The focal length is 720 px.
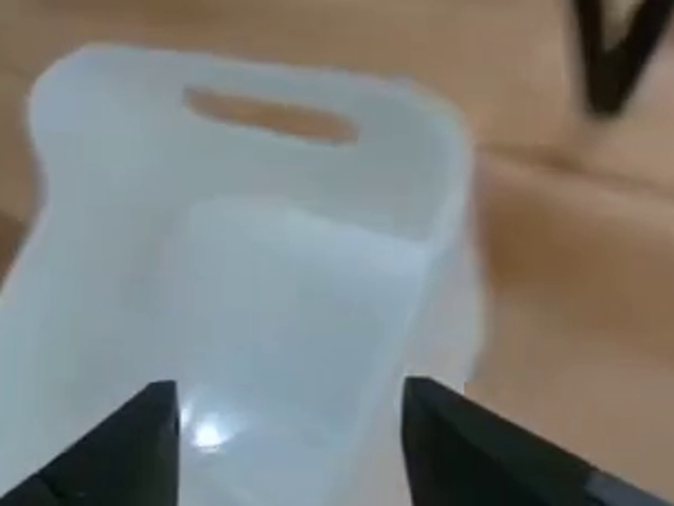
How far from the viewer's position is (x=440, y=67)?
260 millimetres

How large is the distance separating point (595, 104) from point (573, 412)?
0.297 feet

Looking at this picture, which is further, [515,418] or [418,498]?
[515,418]

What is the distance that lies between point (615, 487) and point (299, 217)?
7.21 inches

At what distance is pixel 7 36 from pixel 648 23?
301 millimetres

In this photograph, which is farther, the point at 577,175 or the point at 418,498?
the point at 577,175

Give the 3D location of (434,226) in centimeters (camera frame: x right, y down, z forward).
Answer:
(2.9, -0.8, 22.8)

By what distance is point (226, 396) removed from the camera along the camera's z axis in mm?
233

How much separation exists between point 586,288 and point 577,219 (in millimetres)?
21

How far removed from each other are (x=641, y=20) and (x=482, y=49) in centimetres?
4.7

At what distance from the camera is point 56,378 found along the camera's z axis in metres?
0.257

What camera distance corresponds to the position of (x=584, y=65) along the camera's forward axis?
21.1cm

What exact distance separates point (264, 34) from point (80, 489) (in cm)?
25.7

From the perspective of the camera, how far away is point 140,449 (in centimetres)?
7.6

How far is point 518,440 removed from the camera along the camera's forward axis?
0.087 metres

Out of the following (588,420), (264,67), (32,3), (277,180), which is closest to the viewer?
(588,420)

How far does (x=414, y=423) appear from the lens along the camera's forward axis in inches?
3.98

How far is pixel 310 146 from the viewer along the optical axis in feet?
0.843

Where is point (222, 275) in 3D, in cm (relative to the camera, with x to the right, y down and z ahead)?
(-4.1, 0.8, 25.3)

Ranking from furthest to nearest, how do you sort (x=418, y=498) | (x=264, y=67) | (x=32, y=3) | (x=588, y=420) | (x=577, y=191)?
(x=32, y=3), (x=264, y=67), (x=577, y=191), (x=588, y=420), (x=418, y=498)

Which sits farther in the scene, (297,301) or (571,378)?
(297,301)

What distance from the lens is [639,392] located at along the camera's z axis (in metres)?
0.197

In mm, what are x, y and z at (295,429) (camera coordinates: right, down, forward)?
(-13, 55, 220)
